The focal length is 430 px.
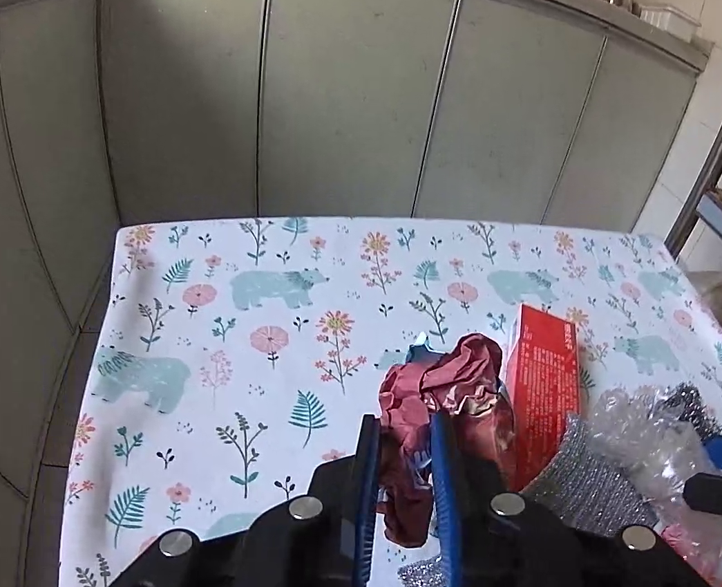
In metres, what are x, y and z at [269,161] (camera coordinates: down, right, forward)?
(-0.315, -0.222, 0.971)

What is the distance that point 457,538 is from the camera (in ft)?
0.225

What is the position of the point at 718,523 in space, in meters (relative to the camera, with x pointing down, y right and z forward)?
(0.106, 0.164, 0.122)

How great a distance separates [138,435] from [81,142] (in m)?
0.837

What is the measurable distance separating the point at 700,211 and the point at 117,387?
2.786 ft

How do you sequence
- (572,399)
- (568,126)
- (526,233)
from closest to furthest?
(572,399) < (526,233) < (568,126)

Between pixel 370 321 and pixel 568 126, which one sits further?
pixel 568 126

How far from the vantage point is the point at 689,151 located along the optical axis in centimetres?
93.9

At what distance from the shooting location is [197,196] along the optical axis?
39.43 inches

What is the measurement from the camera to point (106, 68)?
736 mm

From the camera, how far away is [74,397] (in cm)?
68.1

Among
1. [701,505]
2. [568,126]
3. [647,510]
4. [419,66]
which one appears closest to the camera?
[701,505]

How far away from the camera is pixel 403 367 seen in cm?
14.6

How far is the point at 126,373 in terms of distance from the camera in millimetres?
210

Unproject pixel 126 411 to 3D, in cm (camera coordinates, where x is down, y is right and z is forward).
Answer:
(5.9, -12.5, 19.3)

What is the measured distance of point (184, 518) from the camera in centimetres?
16.0

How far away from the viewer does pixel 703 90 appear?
2.755 feet

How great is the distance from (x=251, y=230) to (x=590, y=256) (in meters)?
0.296

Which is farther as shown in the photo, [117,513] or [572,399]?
[572,399]

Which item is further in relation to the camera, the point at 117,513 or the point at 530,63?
the point at 530,63

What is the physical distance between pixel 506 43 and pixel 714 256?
79.7 cm

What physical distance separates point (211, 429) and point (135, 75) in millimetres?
909

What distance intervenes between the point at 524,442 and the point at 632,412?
0.180 ft
